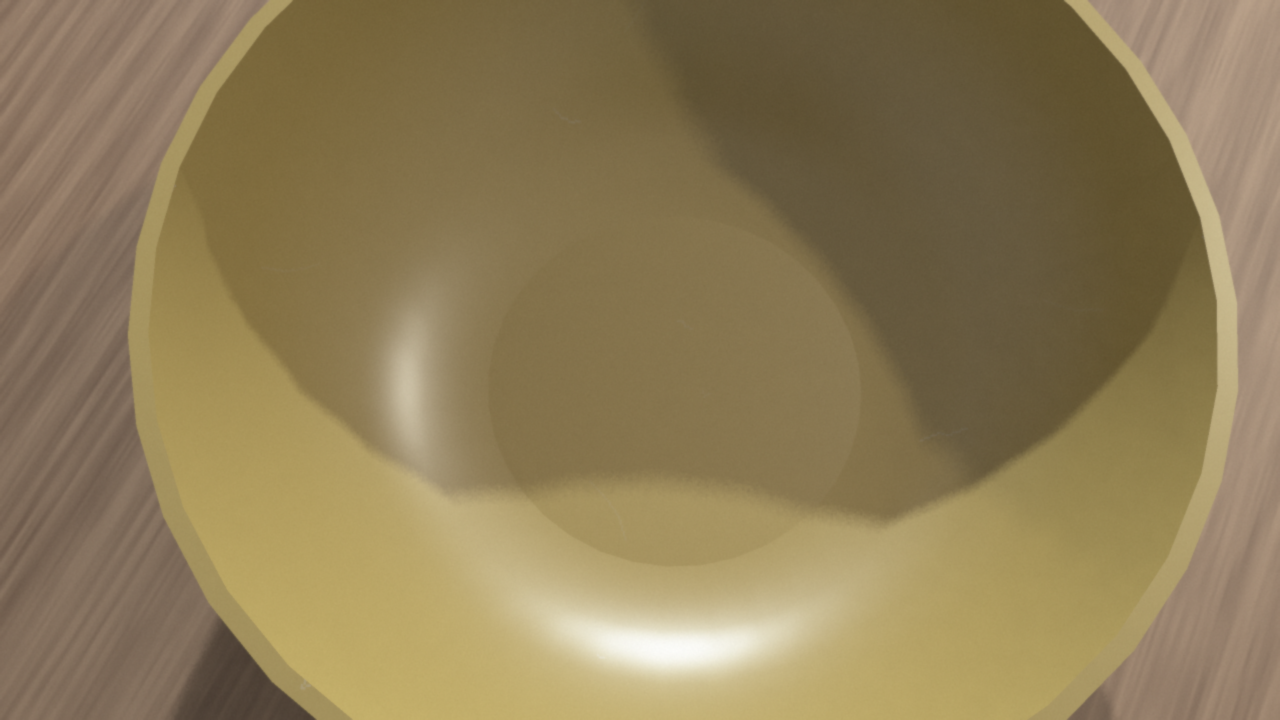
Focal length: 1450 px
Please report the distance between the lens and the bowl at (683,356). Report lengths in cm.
26.7

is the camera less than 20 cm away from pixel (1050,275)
no

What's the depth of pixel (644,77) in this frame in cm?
27.6

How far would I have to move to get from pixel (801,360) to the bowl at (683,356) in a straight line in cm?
2.2

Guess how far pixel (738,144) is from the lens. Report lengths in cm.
27.8

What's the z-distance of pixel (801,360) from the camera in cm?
26.7

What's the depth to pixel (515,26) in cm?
26.7

